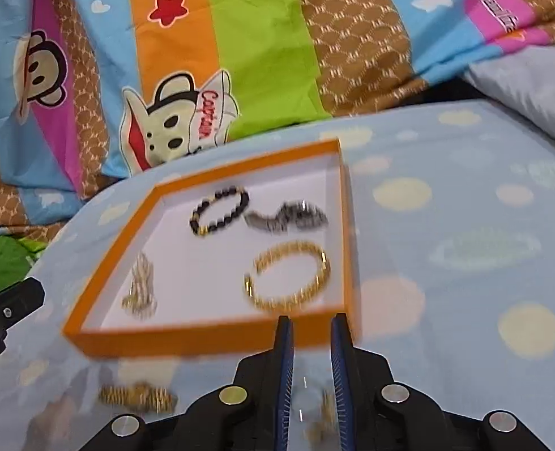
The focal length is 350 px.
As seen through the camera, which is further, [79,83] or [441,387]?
[79,83]

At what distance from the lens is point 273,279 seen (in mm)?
235

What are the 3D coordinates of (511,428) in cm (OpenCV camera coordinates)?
(5.0, 4.4, 5.4)

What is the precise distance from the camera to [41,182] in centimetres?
58.0

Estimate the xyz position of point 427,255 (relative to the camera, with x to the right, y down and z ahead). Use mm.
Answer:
(94, 18, 206)

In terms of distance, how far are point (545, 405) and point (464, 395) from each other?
0.040 metres

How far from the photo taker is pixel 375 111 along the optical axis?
1.492 feet

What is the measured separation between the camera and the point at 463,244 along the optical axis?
202mm

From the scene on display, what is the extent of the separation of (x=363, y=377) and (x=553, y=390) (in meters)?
0.110

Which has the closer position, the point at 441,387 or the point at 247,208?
the point at 441,387

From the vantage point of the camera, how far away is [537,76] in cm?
30.6

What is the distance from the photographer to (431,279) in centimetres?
19.0

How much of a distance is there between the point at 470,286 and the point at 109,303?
271 millimetres

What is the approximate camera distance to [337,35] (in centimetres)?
47.6

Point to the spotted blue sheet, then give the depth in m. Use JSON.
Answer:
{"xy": [506, 290], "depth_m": 0.162}

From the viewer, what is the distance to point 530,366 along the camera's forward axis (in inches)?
4.85

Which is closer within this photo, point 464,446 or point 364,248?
point 464,446

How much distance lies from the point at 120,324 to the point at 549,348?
11.21 inches
